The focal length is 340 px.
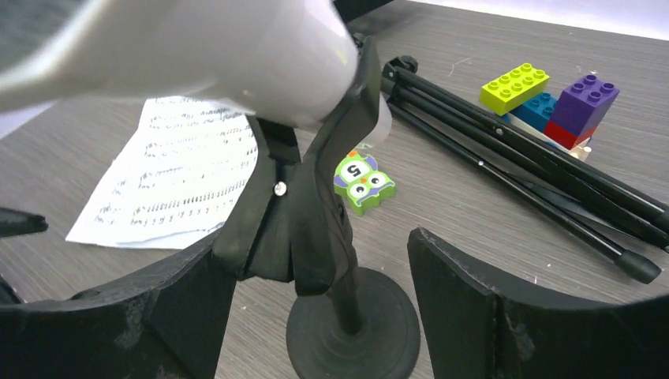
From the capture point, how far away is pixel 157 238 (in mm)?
363

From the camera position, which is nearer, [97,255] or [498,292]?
[498,292]

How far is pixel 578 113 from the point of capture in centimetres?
30.6

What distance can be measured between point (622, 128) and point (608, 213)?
0.544 feet

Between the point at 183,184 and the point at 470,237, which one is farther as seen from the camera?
the point at 183,184

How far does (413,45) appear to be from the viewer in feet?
1.739

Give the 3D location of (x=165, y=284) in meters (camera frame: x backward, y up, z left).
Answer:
(-0.083, -0.022, 0.040)

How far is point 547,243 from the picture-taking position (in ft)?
1.013

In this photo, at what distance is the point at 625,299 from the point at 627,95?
27.3cm

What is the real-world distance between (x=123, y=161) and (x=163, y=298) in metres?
0.435

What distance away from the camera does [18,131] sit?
523mm

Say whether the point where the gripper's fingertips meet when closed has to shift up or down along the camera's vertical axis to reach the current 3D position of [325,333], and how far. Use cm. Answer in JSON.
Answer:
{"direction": "down", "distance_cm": 9.3}

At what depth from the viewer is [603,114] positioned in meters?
0.312

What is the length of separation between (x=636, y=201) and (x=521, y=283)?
0.253 m

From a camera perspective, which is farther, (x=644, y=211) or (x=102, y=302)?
(x=644, y=211)

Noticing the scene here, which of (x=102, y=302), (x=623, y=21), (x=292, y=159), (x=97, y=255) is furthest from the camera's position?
(x=623, y=21)

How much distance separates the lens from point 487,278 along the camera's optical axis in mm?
88

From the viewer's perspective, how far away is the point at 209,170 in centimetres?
41.6

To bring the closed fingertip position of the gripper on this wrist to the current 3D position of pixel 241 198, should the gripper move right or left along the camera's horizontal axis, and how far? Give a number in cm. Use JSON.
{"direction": "left", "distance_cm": 2.4}

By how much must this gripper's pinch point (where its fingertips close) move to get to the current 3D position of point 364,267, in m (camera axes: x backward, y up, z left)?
(-0.154, -0.047, -0.033)

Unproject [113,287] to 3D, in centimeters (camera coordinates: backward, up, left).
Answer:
(-8.2, -2.3, 5.3)

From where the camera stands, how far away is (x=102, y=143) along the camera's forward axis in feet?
1.567

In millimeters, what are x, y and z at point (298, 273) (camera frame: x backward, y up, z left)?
(-97, -23, 9)

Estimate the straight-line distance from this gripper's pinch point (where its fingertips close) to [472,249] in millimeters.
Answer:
216

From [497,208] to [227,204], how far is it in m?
0.283

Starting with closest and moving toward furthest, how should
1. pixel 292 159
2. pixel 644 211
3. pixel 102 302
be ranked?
1. pixel 102 302
2. pixel 292 159
3. pixel 644 211

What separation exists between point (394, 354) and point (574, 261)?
0.182 meters
